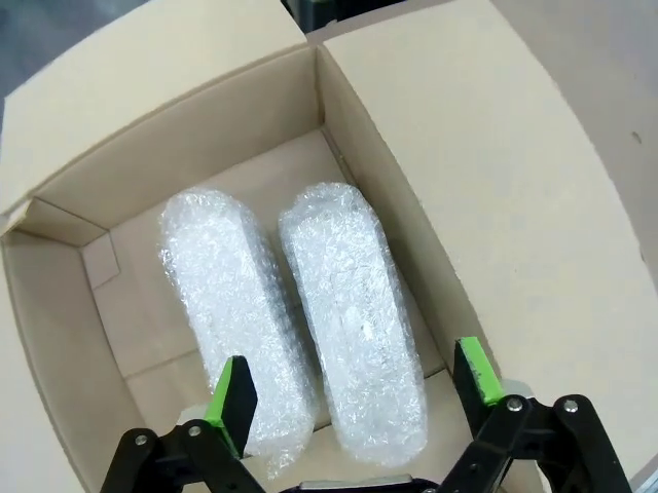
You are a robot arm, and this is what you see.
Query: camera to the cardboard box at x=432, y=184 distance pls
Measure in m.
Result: 0.179 m.
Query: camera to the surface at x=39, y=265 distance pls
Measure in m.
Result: 0.219 m.
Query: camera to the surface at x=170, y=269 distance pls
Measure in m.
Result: 0.199 m.
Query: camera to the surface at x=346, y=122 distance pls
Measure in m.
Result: 0.226 m.
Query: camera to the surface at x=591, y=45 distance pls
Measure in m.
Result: 0.315 m.
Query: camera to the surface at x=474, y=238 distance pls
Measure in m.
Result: 0.175 m.
